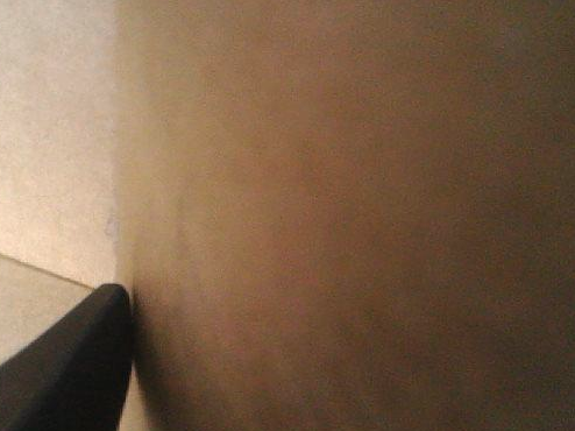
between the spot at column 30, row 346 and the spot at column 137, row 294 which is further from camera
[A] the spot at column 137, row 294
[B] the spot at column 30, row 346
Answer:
[A]
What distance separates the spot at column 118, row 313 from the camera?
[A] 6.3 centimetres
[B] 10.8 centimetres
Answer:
[B]
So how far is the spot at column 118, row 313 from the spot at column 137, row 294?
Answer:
2.4 centimetres
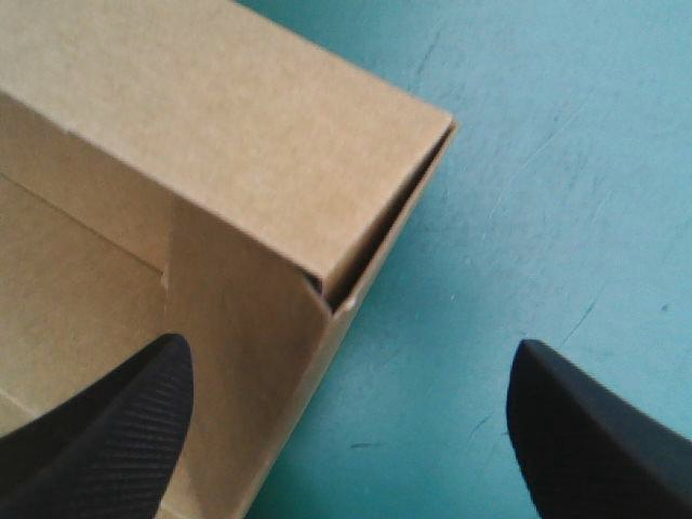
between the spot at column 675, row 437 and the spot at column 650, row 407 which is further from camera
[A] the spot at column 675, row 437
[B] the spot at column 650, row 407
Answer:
[B]
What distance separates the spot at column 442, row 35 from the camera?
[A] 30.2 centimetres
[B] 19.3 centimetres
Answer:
[A]
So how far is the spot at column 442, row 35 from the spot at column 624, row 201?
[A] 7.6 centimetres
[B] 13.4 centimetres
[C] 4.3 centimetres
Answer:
[B]
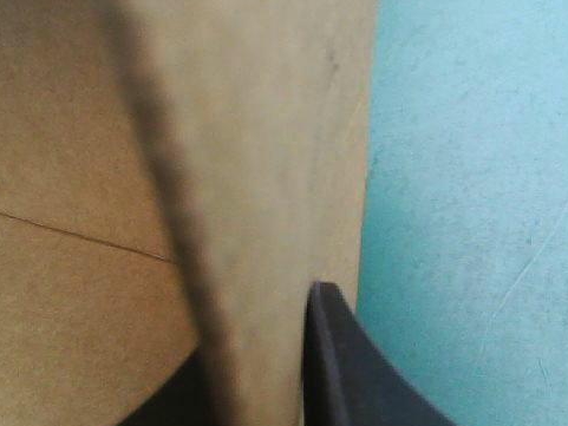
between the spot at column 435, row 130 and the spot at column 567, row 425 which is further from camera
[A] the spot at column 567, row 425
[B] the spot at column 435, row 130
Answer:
[B]
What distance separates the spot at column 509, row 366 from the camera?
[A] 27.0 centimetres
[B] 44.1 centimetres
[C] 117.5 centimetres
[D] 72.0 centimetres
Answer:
[A]
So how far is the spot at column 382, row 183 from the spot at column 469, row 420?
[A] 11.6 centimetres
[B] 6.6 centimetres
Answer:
[A]
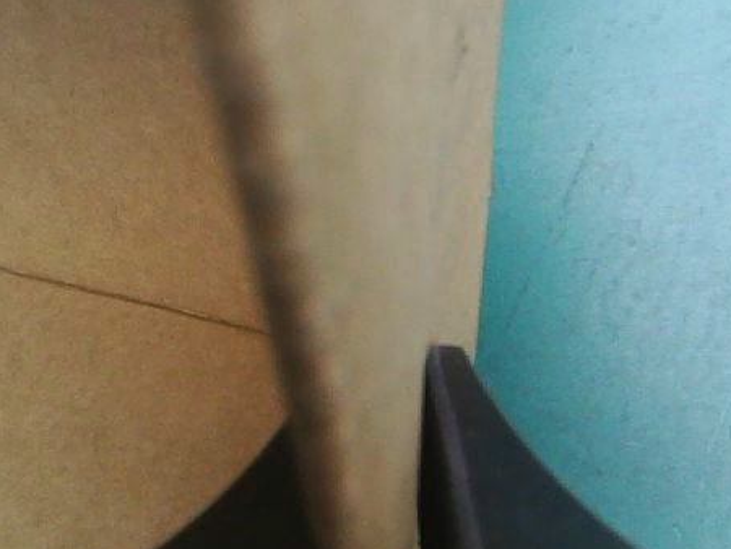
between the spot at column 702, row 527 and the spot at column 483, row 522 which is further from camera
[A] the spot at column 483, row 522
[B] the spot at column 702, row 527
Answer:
[B]
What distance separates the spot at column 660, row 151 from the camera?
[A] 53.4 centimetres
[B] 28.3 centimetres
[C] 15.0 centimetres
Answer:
[B]
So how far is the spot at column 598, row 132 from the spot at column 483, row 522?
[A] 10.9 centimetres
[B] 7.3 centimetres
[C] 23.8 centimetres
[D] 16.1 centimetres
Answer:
[C]
